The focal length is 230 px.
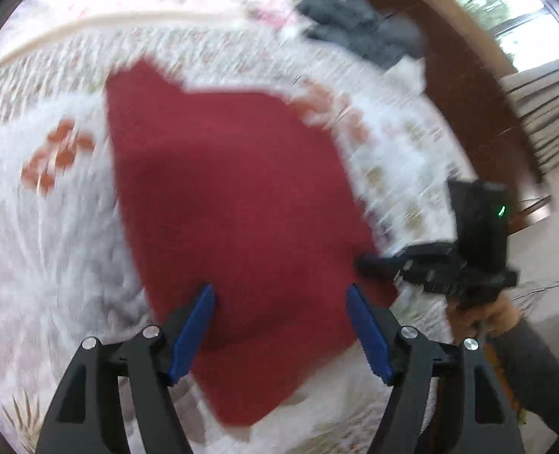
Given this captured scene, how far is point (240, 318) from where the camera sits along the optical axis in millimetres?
161

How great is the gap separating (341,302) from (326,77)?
0.426 metres

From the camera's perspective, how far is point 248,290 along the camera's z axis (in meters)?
0.171

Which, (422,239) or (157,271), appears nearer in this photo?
(157,271)

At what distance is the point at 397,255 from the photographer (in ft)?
0.739

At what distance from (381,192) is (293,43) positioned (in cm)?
38.0

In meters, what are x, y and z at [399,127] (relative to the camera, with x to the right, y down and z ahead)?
(0.316, -0.265, 0.515)

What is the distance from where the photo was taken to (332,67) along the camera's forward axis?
1.420 ft

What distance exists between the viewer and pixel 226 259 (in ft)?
0.566

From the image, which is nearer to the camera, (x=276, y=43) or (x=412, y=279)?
(x=412, y=279)

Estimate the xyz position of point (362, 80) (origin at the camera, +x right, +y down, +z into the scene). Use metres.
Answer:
(0.219, -0.391, 0.499)

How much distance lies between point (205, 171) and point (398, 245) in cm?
29.0

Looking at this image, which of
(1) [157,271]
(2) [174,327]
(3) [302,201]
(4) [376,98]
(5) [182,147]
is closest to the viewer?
(2) [174,327]

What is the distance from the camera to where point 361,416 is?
0.602 feet

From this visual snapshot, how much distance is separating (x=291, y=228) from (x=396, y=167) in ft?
1.062

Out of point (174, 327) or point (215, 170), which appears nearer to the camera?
point (174, 327)

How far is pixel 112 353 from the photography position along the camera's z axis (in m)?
0.057

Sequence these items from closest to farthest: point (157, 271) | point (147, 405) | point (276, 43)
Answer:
point (147, 405) → point (157, 271) → point (276, 43)

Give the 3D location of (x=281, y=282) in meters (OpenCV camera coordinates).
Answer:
(0.002, 0.045, 0.185)

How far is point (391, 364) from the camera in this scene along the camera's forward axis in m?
0.064

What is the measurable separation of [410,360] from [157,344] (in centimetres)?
8.9

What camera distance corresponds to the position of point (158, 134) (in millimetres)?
178

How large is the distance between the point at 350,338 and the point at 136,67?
39.7cm
